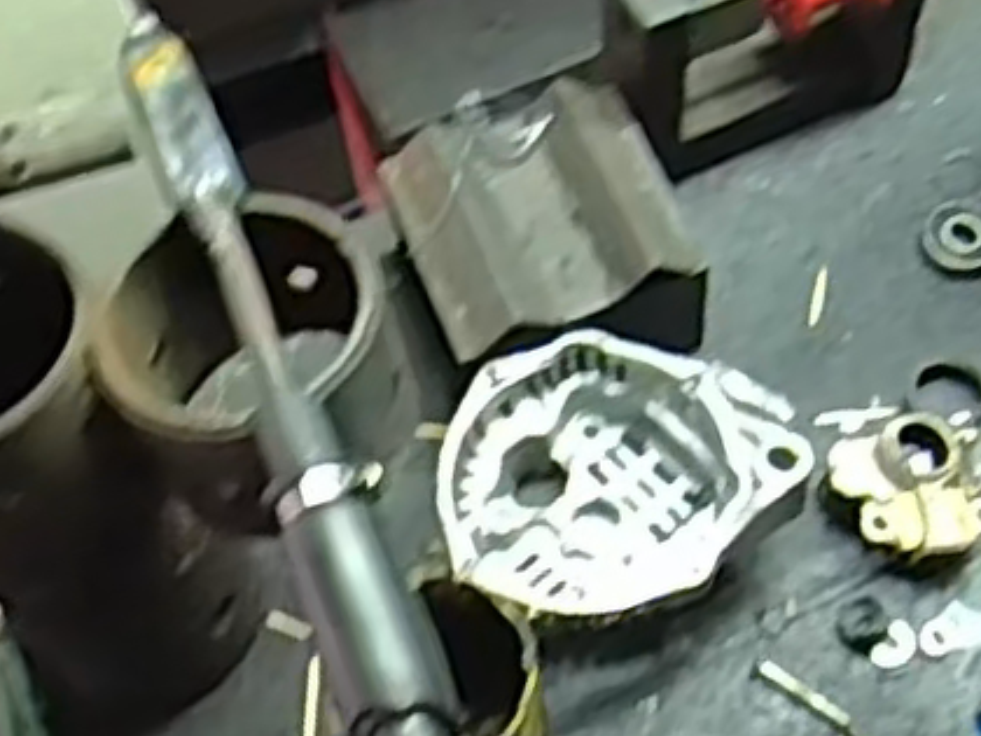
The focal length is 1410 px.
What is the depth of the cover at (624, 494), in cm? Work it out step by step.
Edge pixels: (436, 471), (814, 471)
Actual size ≈ 16.5 cm
Size in pixels = 814 - 436 = 378 px
Distance = focal length * actual size / size in pixels = 1410 * 16.5 / 378 = 61.5 cm
